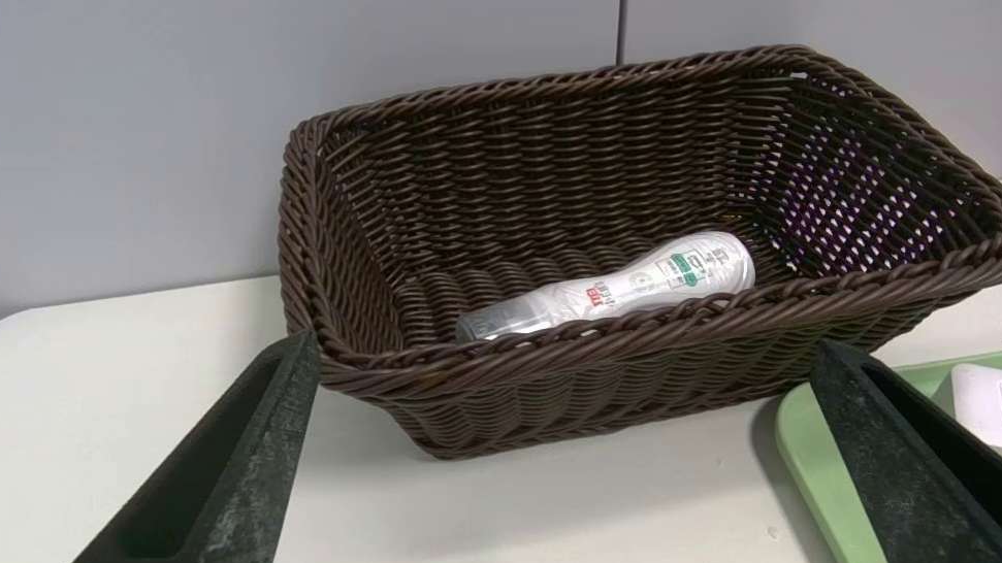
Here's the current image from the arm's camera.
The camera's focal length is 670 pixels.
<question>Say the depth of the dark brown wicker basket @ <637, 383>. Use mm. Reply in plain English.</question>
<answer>Measured from the camera, the dark brown wicker basket @ <637, 383> is 285 mm away.</answer>
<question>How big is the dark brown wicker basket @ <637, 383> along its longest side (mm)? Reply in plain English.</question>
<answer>The physical length of the dark brown wicker basket @ <637, 383> comes to roughly 297 mm.</answer>
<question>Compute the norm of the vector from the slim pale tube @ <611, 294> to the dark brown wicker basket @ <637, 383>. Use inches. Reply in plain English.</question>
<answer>The segment joining the slim pale tube @ <611, 294> and the dark brown wicker basket @ <637, 383> has a length of 2.1 in.</answer>
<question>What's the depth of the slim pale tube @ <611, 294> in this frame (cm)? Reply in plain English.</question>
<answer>Looking through the camera, the slim pale tube @ <611, 294> is about 31.6 cm away.</answer>
